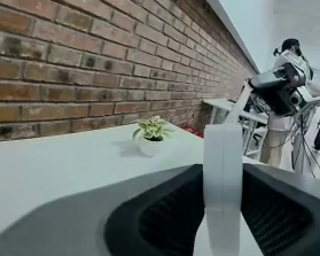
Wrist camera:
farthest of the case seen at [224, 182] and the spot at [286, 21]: The spot at [286, 21].
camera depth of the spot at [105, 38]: 58 centimeters.
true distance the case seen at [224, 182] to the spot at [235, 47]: 208 centimeters.
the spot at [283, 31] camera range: 323 centimeters.
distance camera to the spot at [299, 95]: 28 centimeters.
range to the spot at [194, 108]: 143 centimeters.
